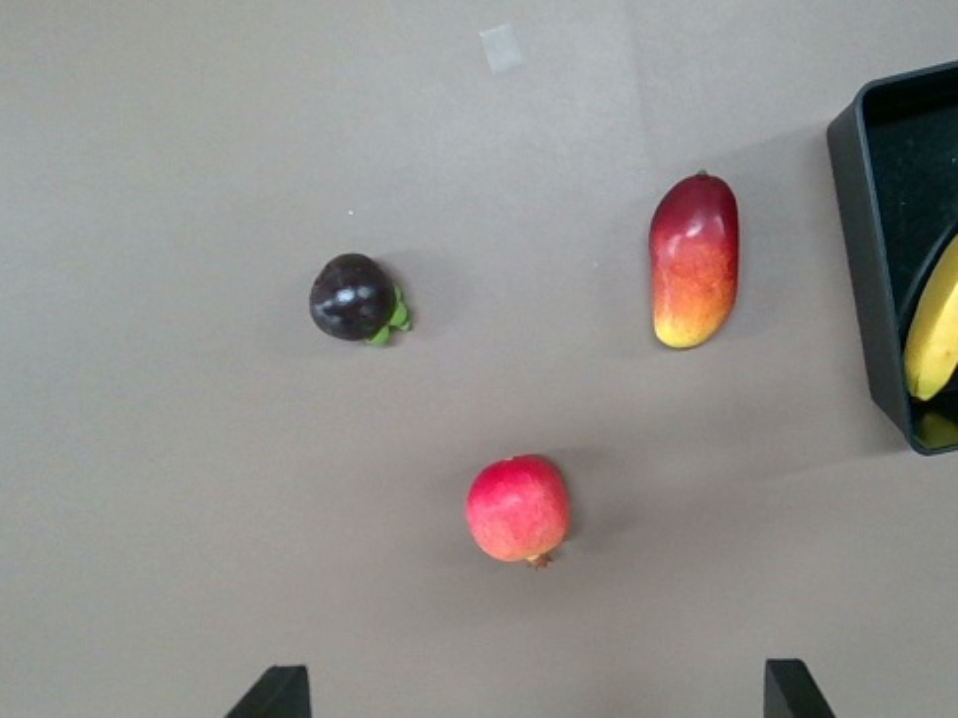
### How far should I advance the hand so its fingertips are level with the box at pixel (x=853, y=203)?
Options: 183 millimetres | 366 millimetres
366 millimetres

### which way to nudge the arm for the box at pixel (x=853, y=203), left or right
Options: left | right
right

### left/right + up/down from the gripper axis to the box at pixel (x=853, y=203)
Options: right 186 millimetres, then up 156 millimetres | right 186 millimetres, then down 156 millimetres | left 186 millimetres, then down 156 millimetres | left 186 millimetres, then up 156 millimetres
right 186 millimetres, then up 156 millimetres

